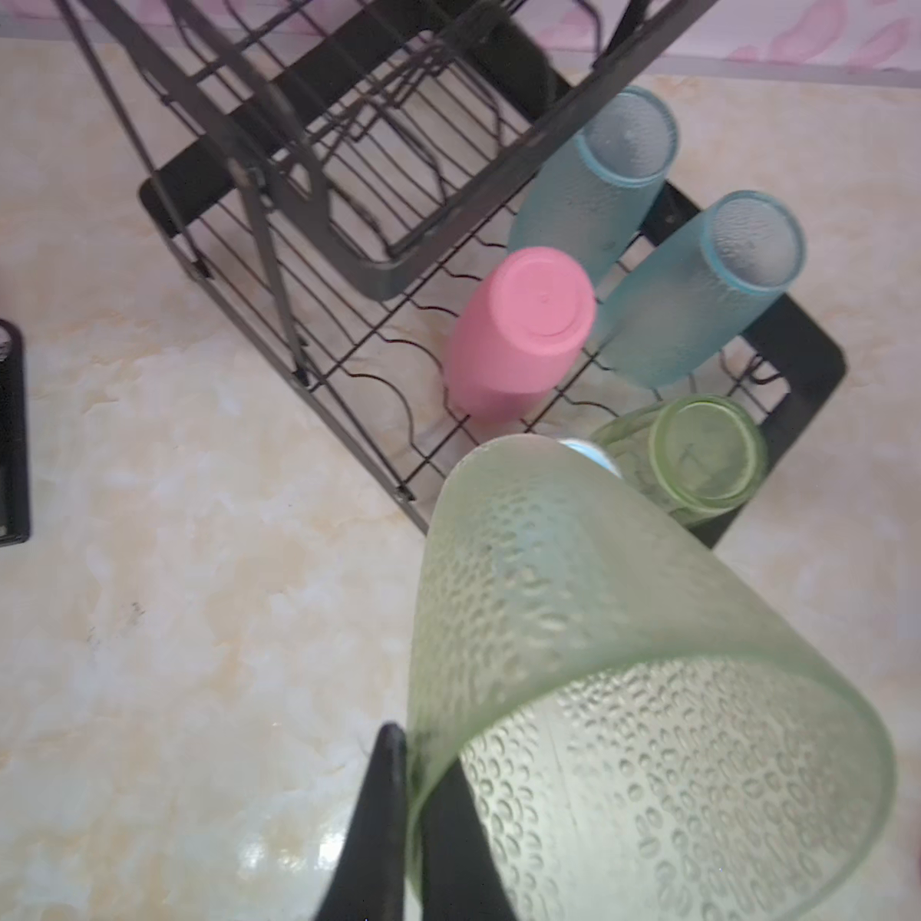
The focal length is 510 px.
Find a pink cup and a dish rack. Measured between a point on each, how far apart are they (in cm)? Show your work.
Pink cup: at (525, 324), depth ≈ 26.9 cm
Dish rack: at (315, 225), depth ≈ 14.1 cm
Gap across the image ≈ 8.6 cm
Depth gap = 26.9 - 14.1 = 12.8 cm
Straight-line distance = √(gap across the image² + depth gap²) = √(8.6² + 12.8²) = 15.4 cm
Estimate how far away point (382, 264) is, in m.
0.138
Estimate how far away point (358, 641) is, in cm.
35.9
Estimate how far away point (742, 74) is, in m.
0.476
